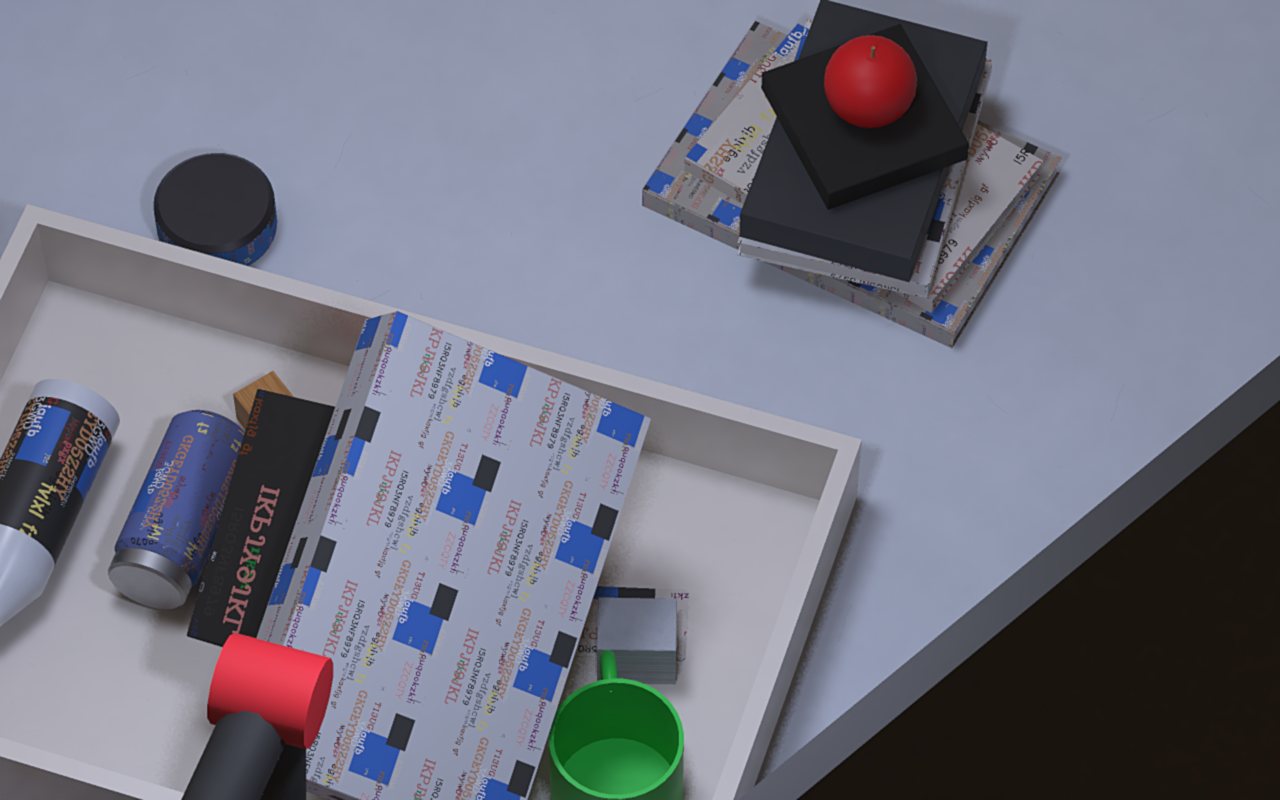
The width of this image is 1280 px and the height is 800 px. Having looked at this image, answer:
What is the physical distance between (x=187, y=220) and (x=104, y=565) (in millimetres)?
264

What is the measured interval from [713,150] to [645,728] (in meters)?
0.456

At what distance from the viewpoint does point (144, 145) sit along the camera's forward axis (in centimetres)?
324.3

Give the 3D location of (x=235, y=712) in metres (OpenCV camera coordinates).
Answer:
(-0.227, 0.175, 2.549)

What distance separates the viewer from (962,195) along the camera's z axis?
10.423 feet

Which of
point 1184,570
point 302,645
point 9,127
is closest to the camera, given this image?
point 1184,570

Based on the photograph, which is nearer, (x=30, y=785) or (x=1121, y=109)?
(x=30, y=785)

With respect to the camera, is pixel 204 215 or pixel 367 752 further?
pixel 204 215

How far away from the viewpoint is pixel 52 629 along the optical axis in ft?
9.951

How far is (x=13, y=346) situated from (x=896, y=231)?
61.5 centimetres

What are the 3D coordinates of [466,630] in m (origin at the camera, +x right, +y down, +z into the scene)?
(-0.109, 0.145, 2.847)

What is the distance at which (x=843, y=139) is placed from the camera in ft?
10.235

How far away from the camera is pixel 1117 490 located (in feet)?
8.056

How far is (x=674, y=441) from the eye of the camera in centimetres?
308.4

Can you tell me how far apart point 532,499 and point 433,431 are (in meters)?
0.079

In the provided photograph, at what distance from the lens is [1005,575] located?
10.038 ft

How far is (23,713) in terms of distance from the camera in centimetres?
300.0
